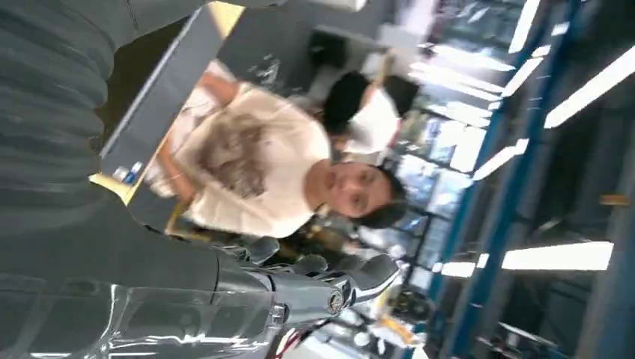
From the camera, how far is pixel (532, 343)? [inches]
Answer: 68.3 inches.
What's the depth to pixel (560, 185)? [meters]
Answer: 3.205 meters.
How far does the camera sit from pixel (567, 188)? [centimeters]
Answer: 310.1 centimeters.
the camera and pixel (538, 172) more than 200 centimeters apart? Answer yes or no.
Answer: Yes.
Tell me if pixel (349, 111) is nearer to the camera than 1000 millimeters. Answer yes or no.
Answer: No.
